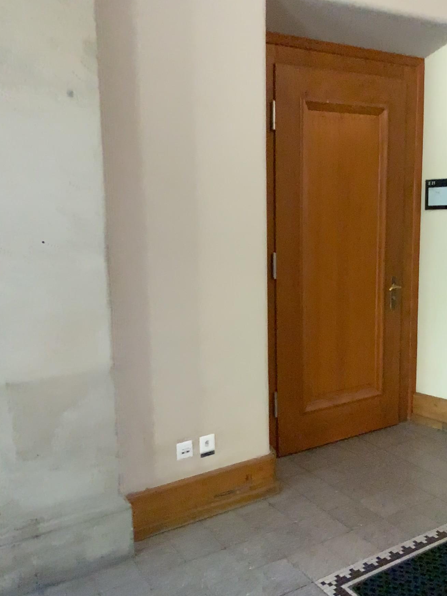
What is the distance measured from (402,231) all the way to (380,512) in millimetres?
1832

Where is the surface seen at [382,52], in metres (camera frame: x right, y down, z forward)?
(1.02, -1.58, 3.49)

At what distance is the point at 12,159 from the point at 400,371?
294 centimetres

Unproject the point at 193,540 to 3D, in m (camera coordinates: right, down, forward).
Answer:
(-0.14, 1.16, 2.64)

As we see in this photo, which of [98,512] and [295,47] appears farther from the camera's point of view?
[295,47]

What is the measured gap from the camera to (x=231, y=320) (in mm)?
2837

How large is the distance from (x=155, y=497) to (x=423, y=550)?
4.17 feet

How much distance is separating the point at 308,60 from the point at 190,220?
1.37 m

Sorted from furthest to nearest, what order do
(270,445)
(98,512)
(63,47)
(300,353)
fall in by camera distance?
(300,353) → (270,445) → (98,512) → (63,47)

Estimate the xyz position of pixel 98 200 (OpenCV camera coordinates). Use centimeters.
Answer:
(-54, -43, 239)

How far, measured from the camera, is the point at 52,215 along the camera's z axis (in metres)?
2.21

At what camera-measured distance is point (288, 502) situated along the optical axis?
9.69ft

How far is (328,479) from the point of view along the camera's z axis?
10.5ft

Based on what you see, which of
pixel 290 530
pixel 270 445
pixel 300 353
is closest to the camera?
pixel 290 530

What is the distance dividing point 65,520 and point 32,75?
1.83 m

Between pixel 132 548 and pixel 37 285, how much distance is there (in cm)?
131

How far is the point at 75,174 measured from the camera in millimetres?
2238

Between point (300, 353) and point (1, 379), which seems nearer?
point (1, 379)

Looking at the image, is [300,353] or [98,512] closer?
[98,512]

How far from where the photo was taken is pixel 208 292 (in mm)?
2756

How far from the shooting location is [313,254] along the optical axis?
11.3 ft

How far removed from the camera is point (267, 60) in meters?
3.08

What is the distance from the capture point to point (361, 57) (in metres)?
3.44
